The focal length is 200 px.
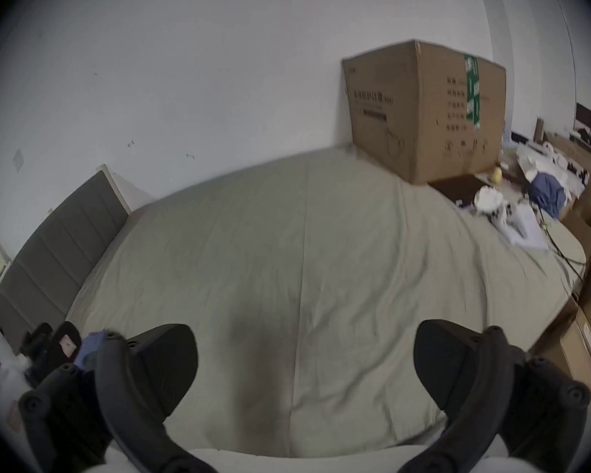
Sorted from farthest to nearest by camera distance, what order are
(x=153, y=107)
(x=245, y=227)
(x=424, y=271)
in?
(x=153, y=107) > (x=245, y=227) > (x=424, y=271)

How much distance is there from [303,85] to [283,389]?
46.55 inches

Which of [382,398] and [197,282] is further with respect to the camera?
[197,282]

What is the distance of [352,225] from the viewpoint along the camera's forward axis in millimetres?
528

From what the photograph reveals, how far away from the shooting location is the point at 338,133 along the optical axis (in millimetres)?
1059

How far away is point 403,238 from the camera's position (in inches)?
17.82

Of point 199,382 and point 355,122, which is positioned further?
point 355,122

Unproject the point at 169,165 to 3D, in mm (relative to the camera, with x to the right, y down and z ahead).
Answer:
(-736, -401, 1001)

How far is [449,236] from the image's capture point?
420 millimetres

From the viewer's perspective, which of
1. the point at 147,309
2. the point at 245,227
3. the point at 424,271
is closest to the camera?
the point at 424,271

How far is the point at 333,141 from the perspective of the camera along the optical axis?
1084 millimetres

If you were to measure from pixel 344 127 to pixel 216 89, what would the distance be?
2.390 ft

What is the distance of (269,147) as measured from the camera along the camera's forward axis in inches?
41.45

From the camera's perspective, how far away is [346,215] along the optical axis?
0.563 metres

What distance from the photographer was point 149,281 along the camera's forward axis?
524 millimetres

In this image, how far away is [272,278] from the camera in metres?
0.450

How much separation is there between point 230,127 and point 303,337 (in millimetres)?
1032

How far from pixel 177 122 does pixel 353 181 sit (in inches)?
37.35

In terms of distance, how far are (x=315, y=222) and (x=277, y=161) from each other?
1.991ft

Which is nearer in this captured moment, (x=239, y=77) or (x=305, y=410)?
(x=305, y=410)

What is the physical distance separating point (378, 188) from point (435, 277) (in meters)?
0.386

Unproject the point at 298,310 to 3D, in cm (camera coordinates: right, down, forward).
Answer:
(0.5, 14.2, 37.6)

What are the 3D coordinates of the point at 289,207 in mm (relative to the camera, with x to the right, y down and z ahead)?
(-18, -96, 660)
